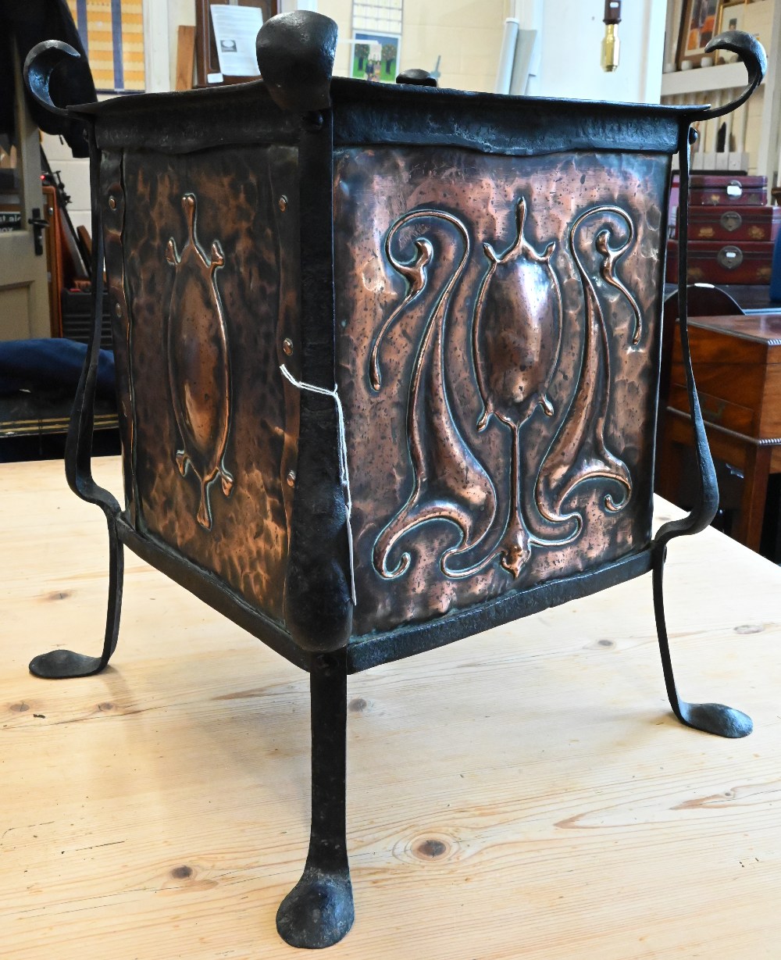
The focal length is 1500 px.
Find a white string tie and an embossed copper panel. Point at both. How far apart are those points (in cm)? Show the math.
White string tie: at (340, 460), depth ~ 75.1 cm
Embossed copper panel: at (495, 367), depth ~ 82.4 cm
Gap across the image ~ 9.7 cm
Depth gap = 82.4 - 75.1 = 7.3 cm
Total distance = sqrt(gap across the image**2 + depth gap**2) = sqrt(9.7**2 + 7.3**2) = 12.1 cm
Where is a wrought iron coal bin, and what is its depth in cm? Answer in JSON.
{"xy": [382, 369], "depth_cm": 77.6}
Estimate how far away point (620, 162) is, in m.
0.860
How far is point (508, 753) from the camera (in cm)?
93.7
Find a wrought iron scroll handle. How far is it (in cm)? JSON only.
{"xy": [297, 59], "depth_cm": 67.2}
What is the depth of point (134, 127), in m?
0.863
